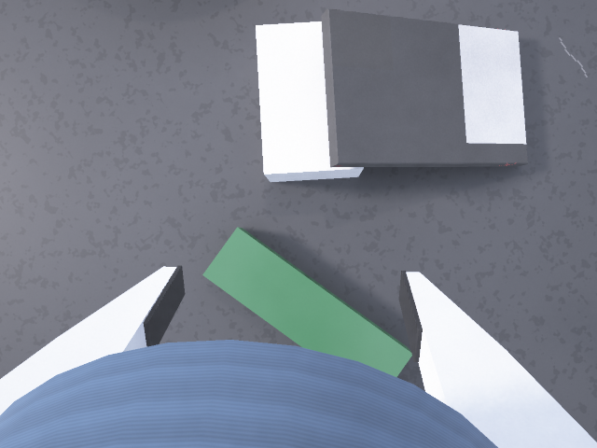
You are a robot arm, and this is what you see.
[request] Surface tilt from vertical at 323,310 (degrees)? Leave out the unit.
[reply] 90
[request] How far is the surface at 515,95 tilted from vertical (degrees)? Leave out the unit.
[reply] 69
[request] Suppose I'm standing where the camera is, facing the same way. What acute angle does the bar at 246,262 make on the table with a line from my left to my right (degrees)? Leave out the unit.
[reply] 36
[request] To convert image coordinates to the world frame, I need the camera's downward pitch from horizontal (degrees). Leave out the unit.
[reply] 87
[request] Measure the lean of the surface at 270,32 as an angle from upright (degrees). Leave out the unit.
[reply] 90
